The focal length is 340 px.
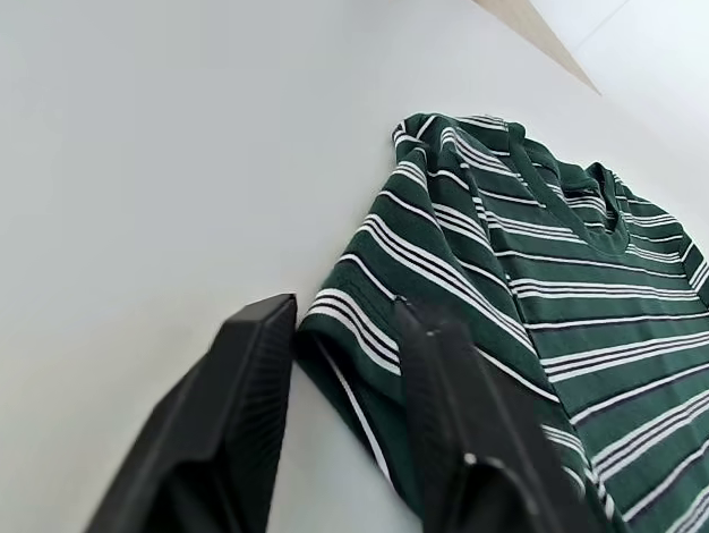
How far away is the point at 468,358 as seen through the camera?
6.4cm

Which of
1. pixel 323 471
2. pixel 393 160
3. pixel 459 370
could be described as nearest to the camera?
pixel 459 370

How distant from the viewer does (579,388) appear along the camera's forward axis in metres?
0.150

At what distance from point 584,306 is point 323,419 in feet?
0.541

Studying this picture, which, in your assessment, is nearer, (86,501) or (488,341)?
(86,501)

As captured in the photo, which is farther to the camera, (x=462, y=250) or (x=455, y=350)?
(x=462, y=250)

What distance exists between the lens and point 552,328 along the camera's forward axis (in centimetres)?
16.3

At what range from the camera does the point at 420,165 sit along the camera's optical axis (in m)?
0.162

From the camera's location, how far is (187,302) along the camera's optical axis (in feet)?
0.306

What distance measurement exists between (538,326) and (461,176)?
8.0 cm

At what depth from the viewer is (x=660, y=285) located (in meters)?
0.269

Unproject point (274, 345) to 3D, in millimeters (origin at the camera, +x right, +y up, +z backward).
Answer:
(-18, -18, -75)

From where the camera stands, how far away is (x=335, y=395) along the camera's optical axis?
91 mm

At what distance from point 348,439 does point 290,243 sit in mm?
66

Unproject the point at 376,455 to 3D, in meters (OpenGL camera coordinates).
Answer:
(0.006, -0.053, -0.093)

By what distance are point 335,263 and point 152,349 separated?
0.066 m

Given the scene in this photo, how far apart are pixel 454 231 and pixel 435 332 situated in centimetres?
9.1

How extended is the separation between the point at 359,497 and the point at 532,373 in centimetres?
8.1

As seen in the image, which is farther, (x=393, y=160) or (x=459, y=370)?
(x=393, y=160)

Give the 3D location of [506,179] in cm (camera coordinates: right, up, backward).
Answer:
(8.7, 4.9, -19.9)

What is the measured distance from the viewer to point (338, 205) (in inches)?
5.59

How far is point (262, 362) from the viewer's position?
0.220ft

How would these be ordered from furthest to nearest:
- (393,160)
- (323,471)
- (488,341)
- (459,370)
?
(393,160) → (488,341) → (323,471) → (459,370)
